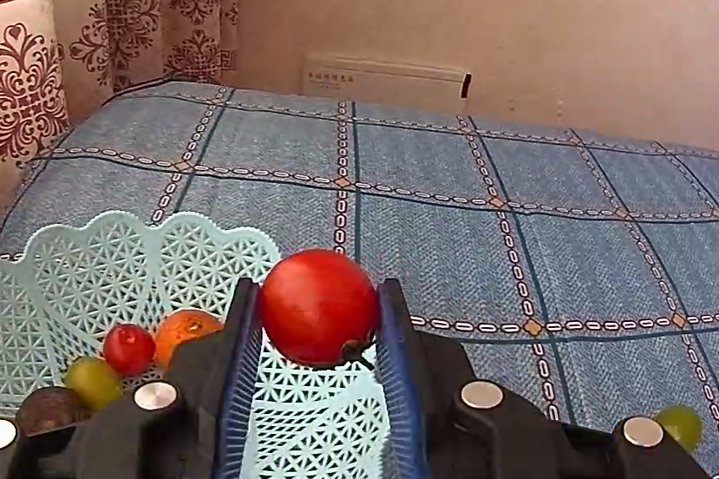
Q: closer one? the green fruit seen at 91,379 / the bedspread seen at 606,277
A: green fruit
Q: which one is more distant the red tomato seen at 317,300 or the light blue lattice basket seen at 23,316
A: light blue lattice basket
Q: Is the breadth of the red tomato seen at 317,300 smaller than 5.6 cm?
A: yes
